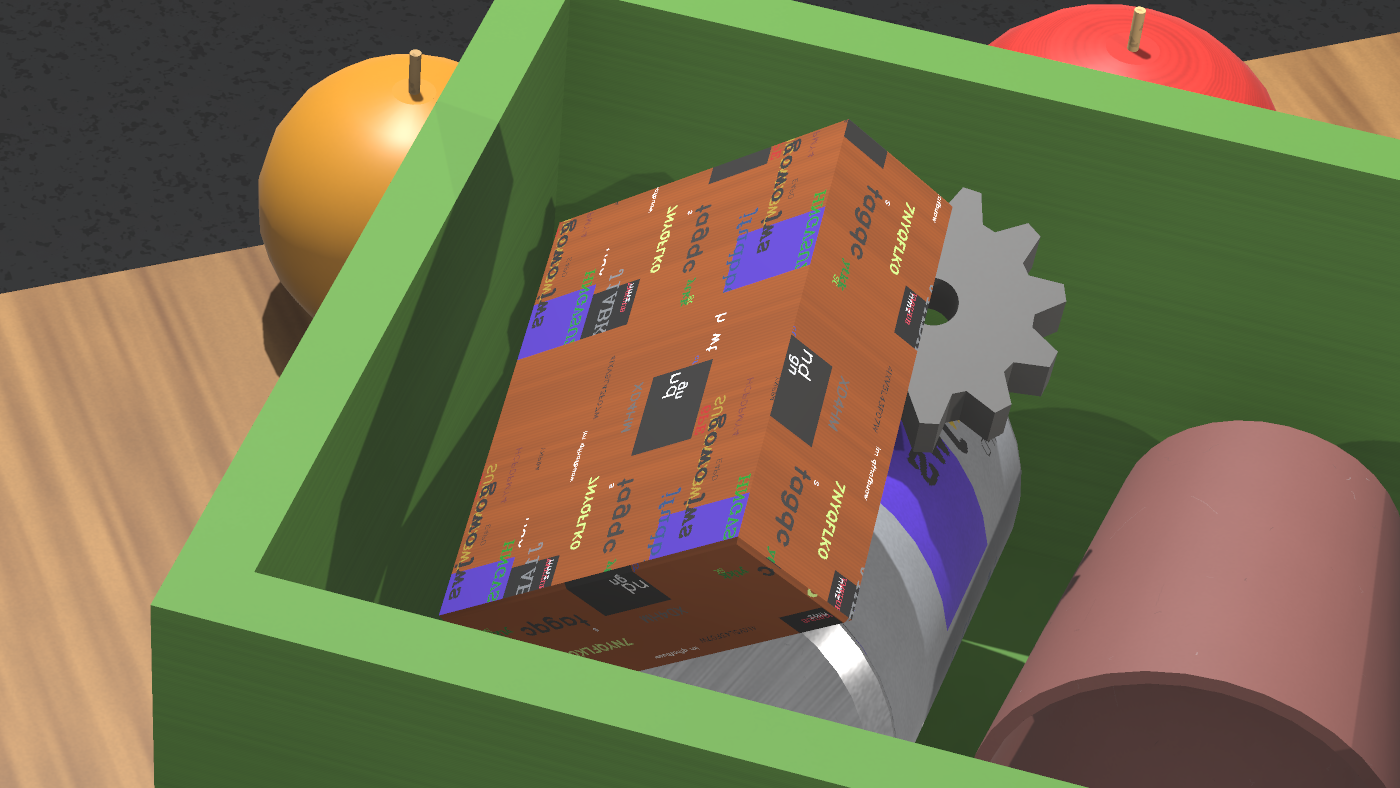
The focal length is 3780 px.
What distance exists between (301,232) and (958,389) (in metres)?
0.176

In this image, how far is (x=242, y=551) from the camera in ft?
2.022

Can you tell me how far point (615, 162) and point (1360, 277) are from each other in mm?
151

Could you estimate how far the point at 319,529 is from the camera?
2.128ft

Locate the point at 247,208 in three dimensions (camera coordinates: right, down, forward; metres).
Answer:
(-0.267, -0.109, 2.234)

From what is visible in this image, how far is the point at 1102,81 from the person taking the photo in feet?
2.404

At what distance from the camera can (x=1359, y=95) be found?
941 mm

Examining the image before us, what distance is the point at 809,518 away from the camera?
1.992 ft

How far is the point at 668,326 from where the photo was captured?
641 millimetres

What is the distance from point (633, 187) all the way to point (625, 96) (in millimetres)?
22

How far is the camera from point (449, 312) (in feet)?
2.315

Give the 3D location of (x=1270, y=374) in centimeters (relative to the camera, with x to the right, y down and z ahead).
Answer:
(11.4, -0.4, 75.4)

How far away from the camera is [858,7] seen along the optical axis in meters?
2.437

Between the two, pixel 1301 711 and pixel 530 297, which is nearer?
pixel 1301 711

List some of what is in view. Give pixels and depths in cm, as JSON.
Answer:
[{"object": "box", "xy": [706, 409], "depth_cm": 61.9}]

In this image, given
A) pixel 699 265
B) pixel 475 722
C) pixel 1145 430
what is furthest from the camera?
pixel 1145 430

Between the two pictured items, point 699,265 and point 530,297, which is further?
point 530,297

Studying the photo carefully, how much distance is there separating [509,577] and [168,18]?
1.781 meters
